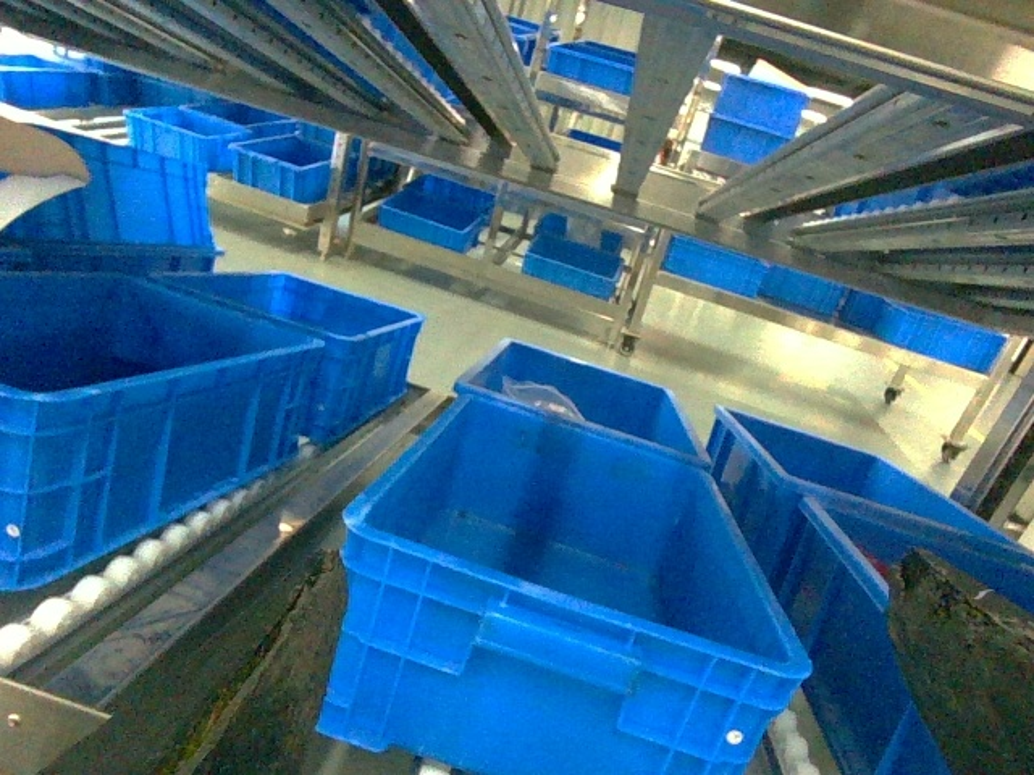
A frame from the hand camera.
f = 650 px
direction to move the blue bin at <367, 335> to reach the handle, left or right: right
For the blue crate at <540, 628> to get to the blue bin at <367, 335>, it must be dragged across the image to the left.
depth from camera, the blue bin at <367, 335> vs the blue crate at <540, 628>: farther
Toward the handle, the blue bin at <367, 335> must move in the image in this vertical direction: down.
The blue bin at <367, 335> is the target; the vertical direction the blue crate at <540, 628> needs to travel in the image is up.
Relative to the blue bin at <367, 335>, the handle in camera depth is closer.
